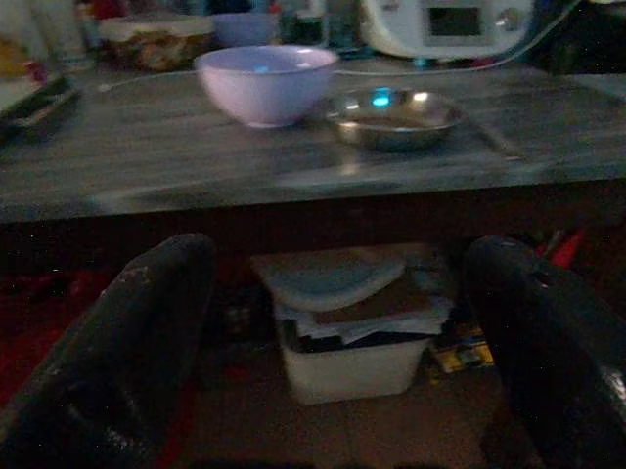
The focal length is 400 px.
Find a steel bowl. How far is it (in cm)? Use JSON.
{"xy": [393, 116], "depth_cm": 40.5}
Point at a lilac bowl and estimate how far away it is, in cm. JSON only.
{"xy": [265, 83], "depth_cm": 36.3}
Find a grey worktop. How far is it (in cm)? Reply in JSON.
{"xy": [148, 148], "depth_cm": 35.1}
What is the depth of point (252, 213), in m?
0.316
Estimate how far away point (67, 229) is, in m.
0.302
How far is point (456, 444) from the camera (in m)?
0.825
